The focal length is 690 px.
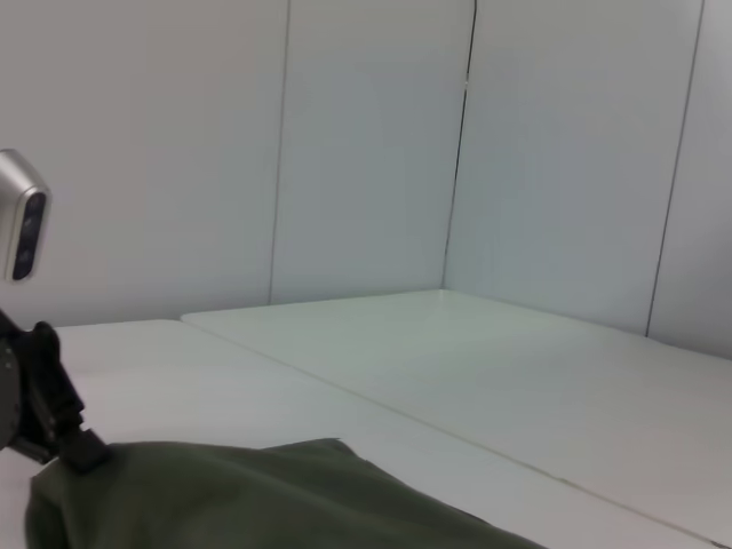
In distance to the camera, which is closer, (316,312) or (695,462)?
(695,462)

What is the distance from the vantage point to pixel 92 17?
83.9 cm

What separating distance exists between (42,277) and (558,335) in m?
0.713

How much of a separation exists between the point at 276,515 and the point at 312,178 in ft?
2.508

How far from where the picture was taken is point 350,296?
3.961ft

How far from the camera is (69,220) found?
2.830 ft

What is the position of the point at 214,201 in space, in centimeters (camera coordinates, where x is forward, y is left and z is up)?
(99.5, 22.7, 10.6)

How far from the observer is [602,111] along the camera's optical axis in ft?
3.645

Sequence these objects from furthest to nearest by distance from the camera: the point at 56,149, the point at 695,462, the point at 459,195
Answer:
the point at 459,195
the point at 56,149
the point at 695,462

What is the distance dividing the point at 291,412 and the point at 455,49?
86.3 centimetres

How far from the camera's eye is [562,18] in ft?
3.770

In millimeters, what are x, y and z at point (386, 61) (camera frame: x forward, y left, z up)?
(1156, -22, 358)

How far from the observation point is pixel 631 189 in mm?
1086

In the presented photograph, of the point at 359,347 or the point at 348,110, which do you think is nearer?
the point at 359,347

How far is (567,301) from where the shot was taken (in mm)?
1176

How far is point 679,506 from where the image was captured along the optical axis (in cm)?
50.3

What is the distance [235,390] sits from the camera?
0.663m

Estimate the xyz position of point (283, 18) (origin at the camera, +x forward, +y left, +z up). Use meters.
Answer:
(1.014, 0.130, 0.374)

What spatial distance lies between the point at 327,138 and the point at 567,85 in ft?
1.335

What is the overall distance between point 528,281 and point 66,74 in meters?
0.791

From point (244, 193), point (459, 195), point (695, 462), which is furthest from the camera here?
point (459, 195)

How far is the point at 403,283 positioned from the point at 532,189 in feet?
0.942

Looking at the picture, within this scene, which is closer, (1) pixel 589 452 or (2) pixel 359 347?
(1) pixel 589 452
